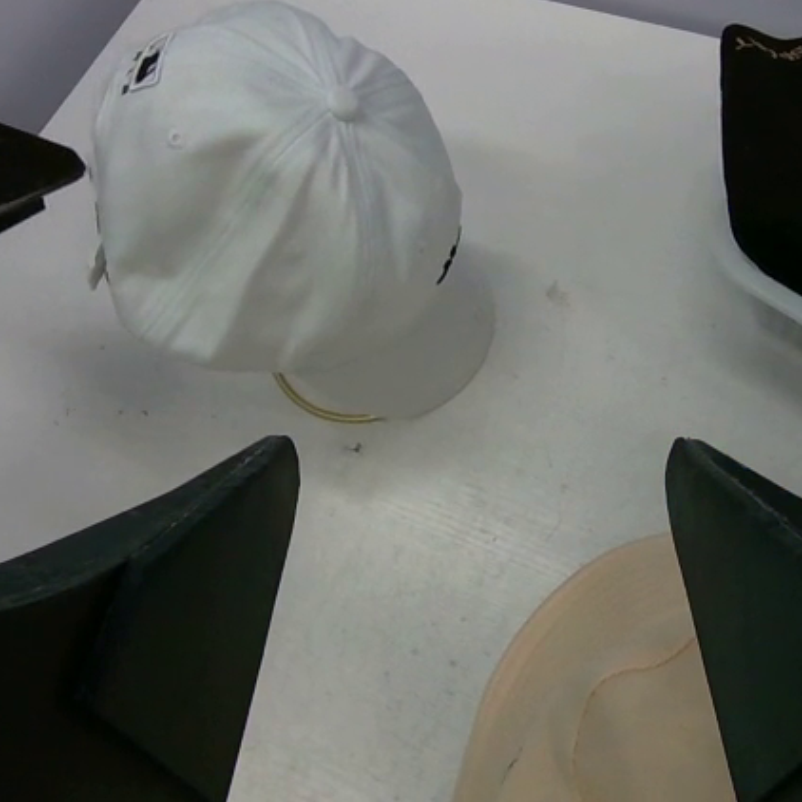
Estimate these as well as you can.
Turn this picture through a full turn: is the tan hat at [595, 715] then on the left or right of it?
Right.

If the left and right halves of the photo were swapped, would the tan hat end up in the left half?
Yes.

